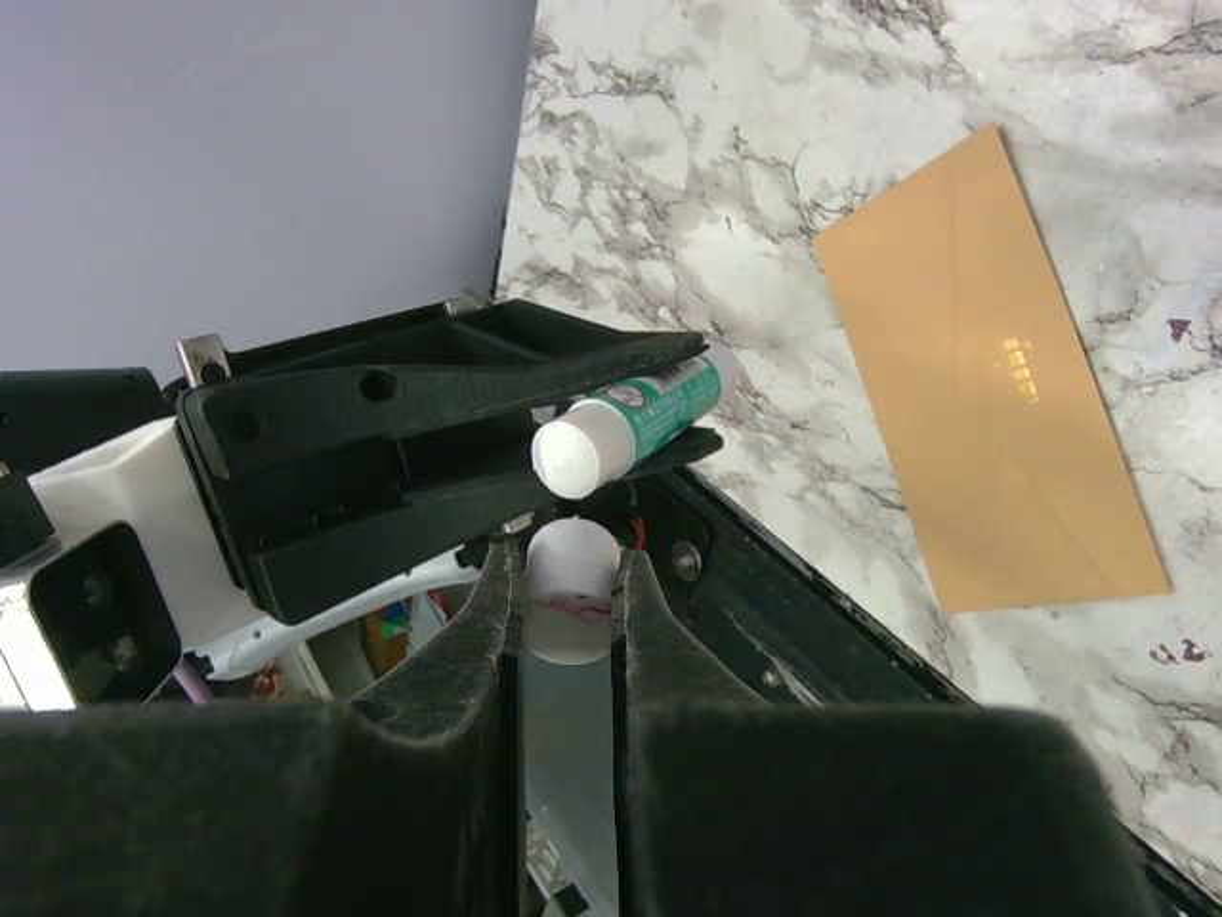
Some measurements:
> The envelope width?
4.1 inches
> The white cap at 583,449 width?
0.9 inches
> Depth-wise, which is further back, the white cap at 583,449 or the envelope?
The envelope
> How long is the envelope?
8.7 inches
> Where along the depth axis is the glue stick at 625,421, counting from the camera?
6.6 inches
